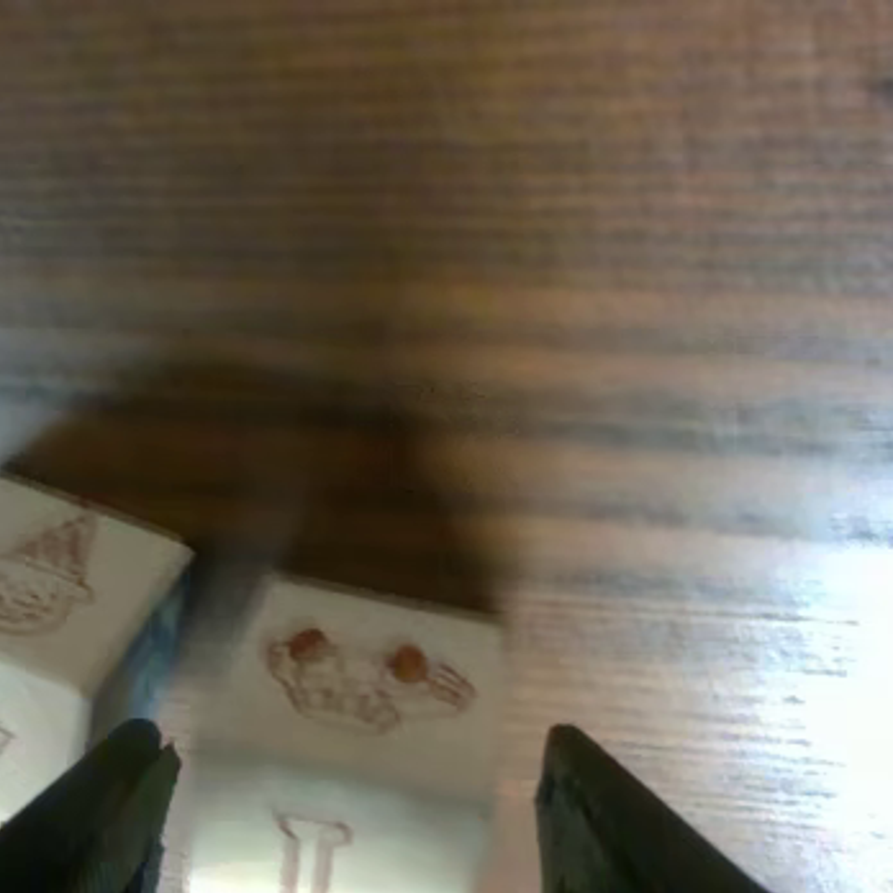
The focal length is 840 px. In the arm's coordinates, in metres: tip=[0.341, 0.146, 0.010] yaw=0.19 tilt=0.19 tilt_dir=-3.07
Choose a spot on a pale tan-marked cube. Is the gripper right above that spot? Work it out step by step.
Pale tan-marked cube: at (345, 760)
Spot straight below the gripper: (345, 764)
Offset right in the picture ~ 0.002 m
Offset up in the picture ~ 0.010 m
Picture right, in the arm's axes = (cos(yaw), sin(yaw)) = (cos(0.19), sin(0.19)) = (0.982, 0.189)
Picture up, in the arm's axes = (-sin(yaw), cos(yaw)) = (-0.189, 0.982)
Move = offset right * picture right + offset up * picture up = 0.002 * (0.982, 0.189) + 0.010 * (-0.189, 0.982) = (0.000, 0.010) m
Target = tip + move = (0.341, 0.146) + (0.000, 0.010) = (0.341, 0.156) m
Distance to move = sqrt(0.000**2 + 0.010**2) = 0.010 m
Lined up (within 0.02 m)? 0.010 < 0.02, so yes
